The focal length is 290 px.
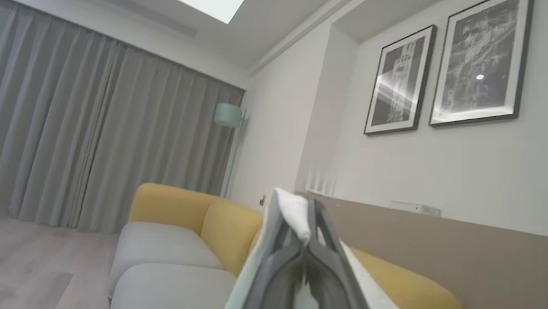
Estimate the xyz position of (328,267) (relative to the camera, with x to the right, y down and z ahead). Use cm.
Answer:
(1.4, 2.9, 7.1)

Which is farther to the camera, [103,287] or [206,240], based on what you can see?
[206,240]

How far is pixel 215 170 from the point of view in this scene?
3.864 metres

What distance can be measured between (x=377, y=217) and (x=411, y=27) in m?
1.320

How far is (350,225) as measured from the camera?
4.719ft

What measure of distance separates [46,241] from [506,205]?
325.2cm

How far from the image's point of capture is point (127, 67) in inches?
139.26

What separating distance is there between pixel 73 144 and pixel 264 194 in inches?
86.45

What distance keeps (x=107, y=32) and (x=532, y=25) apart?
3.762 metres

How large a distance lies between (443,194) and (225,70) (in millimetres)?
3248

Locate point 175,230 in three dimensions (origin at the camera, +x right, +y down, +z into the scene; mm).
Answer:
(-785, 613, 2367)

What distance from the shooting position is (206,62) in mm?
3865

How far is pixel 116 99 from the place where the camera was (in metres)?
3.468

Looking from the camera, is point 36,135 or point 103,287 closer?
point 103,287

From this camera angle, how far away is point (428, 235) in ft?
3.373

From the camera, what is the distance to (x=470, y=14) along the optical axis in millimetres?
1481

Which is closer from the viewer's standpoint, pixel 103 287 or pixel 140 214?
pixel 103 287

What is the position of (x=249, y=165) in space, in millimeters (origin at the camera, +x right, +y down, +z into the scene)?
(-250, 117, 3086)

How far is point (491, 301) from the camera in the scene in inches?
30.12

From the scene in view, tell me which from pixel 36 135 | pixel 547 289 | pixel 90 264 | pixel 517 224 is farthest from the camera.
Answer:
pixel 36 135

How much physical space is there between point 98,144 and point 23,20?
1.404 m

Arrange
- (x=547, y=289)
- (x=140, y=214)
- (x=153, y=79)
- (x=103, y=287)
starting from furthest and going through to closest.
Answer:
(x=153, y=79) > (x=140, y=214) > (x=103, y=287) > (x=547, y=289)

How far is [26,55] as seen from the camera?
3.217 meters
